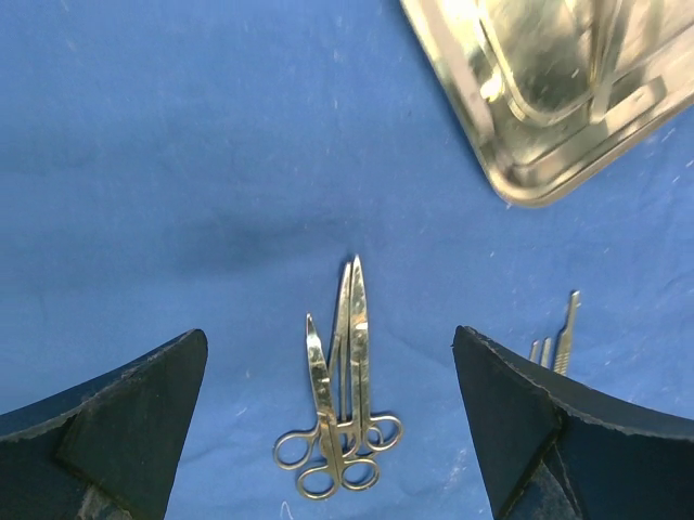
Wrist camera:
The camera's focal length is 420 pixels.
Given the gripper's current pointing direction, how far ahead of the fingertips is the cloth @ (203, 152)?
9 cm
Camera view: the cloth @ (203, 152) left or right of the gripper?
left
